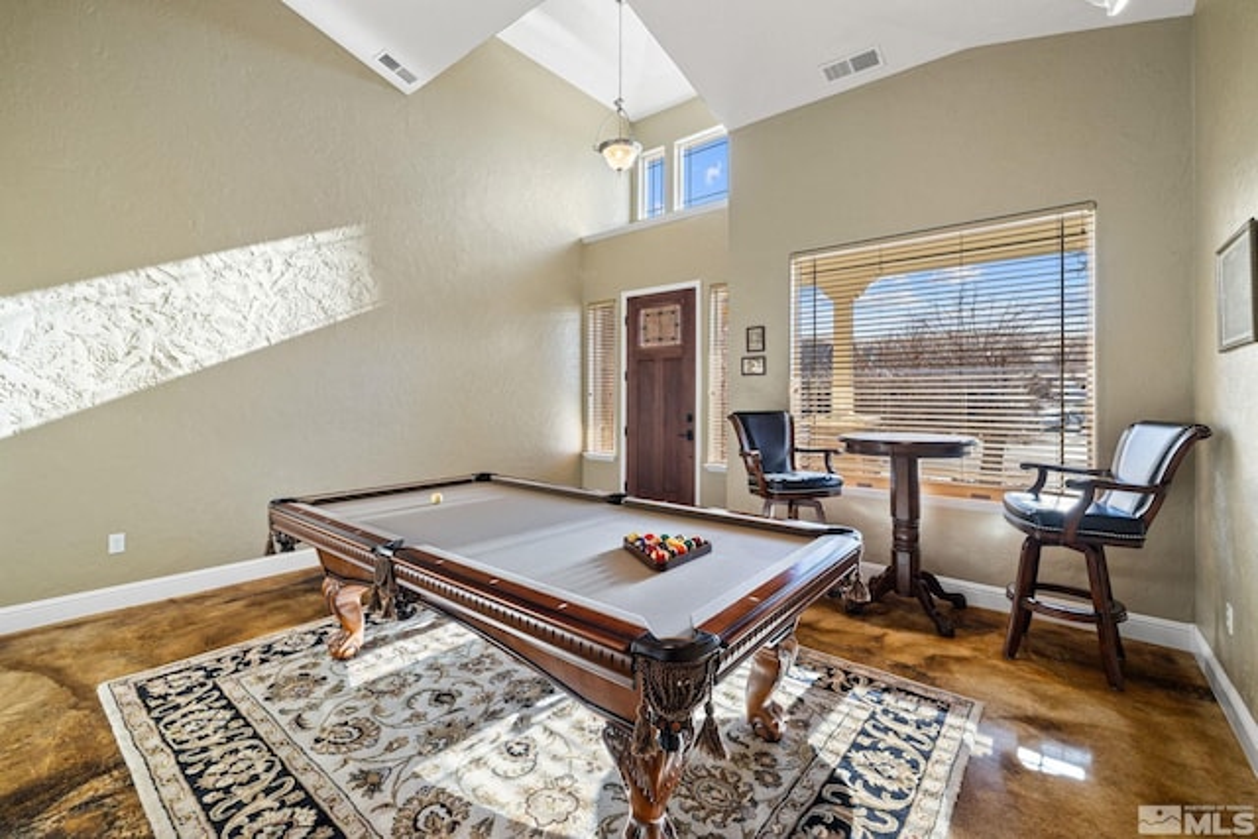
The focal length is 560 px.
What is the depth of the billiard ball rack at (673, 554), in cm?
175.0
